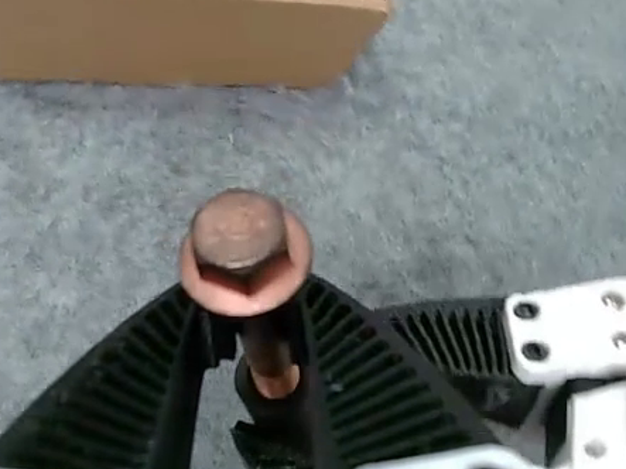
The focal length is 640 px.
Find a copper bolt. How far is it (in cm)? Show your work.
Location: (246, 256)
Endpoints: (182, 286), (292, 297)
Size in pixels = sqrt((292 - 182)^2 + (297 - 286)^2) = 111 px
True size ≈ 1.9 cm
Distance from the camera = focal length * true size / size in pixels = 640 * 1.9 / 111 = 11.0 cm
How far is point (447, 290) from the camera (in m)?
0.311
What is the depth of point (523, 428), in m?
0.148
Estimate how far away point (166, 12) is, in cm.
25.7
